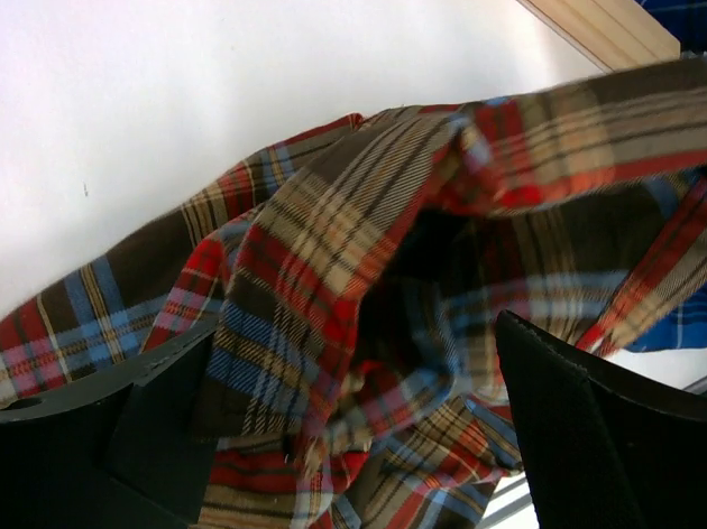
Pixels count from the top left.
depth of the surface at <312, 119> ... 11.8 in.
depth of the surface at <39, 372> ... 8.6 in.
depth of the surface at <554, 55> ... 15.3 in.
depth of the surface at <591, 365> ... 3.7 in.
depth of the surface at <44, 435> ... 2.5 in.
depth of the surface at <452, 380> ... 7.2 in.
